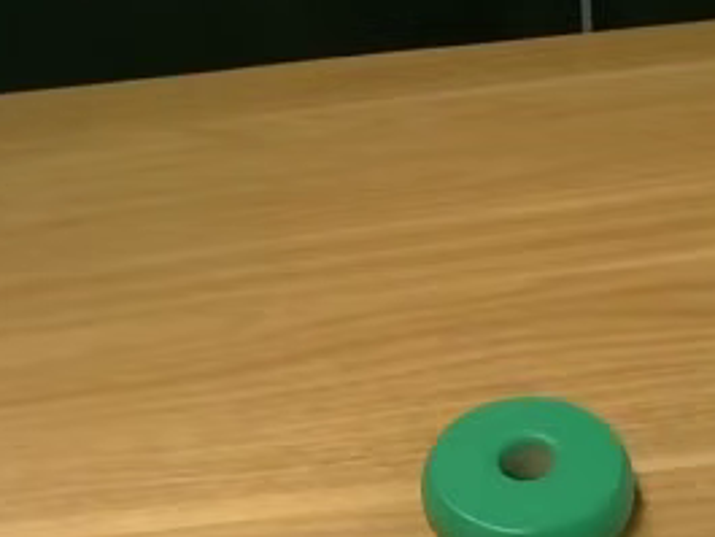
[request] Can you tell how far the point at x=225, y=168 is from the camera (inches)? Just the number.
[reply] 19.8
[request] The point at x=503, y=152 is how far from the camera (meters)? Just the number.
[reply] 0.482
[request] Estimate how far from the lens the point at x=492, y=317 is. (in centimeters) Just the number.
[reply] 37.7
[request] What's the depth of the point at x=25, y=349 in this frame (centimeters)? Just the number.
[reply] 39.8
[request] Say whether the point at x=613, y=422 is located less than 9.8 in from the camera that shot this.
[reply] No
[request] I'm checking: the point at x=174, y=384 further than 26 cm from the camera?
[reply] Yes
